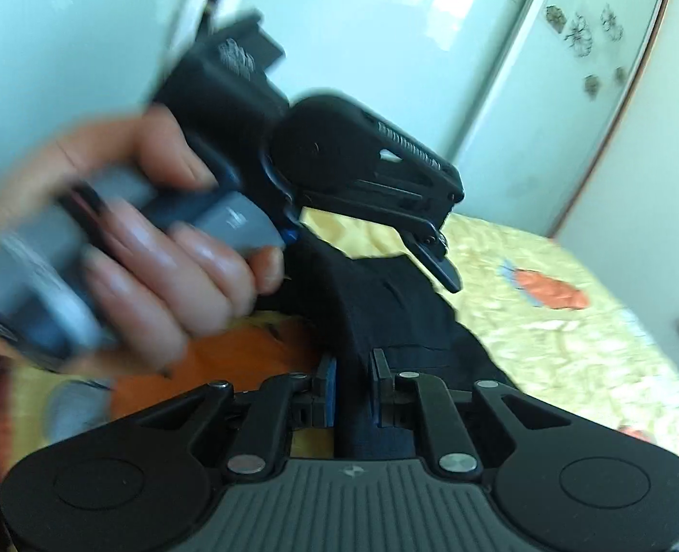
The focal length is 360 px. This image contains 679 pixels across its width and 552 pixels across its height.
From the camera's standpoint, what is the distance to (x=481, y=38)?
758mm

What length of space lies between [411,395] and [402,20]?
857 millimetres

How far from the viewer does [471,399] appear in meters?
0.086

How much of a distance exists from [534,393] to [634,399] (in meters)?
0.225

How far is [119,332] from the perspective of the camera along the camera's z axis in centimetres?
9.9

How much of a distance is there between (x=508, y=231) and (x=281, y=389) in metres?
0.633

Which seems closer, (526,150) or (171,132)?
(171,132)

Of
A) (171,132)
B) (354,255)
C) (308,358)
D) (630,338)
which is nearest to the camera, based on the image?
(171,132)

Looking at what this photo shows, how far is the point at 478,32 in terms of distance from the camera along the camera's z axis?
74.2 centimetres

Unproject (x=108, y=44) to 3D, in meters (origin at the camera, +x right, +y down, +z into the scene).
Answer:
(-0.441, -0.432, 0.472)

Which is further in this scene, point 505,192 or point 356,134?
point 505,192

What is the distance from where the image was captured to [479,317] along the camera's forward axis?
0.351 metres

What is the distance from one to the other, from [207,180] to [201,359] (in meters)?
0.112

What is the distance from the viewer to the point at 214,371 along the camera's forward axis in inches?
7.54

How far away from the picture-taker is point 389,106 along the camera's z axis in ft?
2.678

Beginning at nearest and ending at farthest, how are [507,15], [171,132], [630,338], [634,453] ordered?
[634,453], [171,132], [630,338], [507,15]

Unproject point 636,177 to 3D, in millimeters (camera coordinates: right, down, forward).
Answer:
(1241, -413, 1091)

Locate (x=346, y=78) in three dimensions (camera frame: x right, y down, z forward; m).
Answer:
(0.012, -0.446, 0.732)

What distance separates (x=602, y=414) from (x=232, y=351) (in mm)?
373

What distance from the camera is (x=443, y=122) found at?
2.960ft

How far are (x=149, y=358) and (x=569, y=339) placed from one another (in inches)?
17.92

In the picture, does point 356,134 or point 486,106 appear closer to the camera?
point 356,134

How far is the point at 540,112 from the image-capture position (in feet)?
3.155
